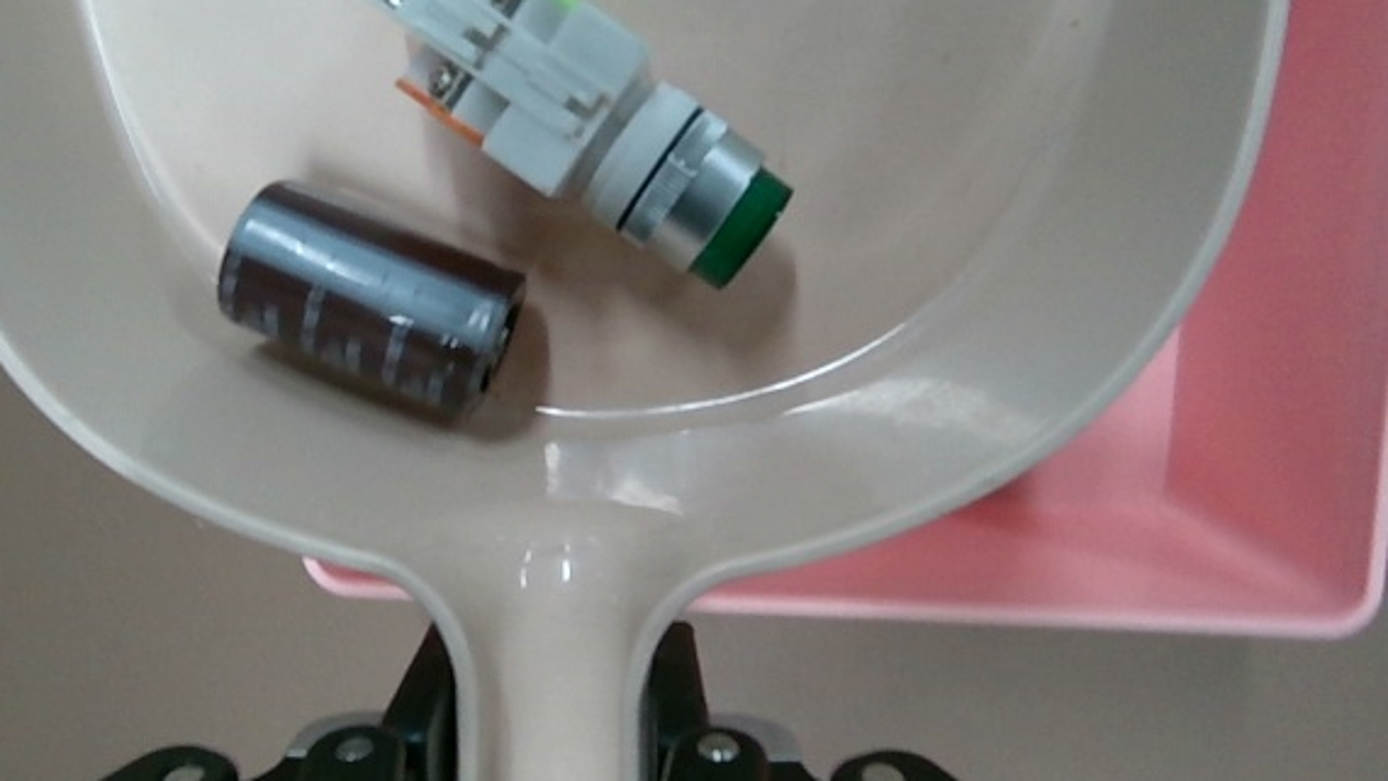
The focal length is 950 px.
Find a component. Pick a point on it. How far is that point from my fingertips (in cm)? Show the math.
Where the fingertips would meet: pixel (557, 710), depth ~ 16.4 cm
Component: pixel (524, 69), depth ~ 19.2 cm
Ahead = object depth - fingertip depth = 19.2 - 16.4 = 2.8 cm
Right of the fingertips ~ -0.8 cm
Down from the fingertips ~ -12.0 cm
Straight-line distance = sqrt(ahead**2 + right**2 + down**2) = sqrt(2.8**2 + (-0.8)**2 + (-12.0)**2) = 12.3 cm
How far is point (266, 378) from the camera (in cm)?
19.3
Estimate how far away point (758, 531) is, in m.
0.157
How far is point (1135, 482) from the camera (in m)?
0.368
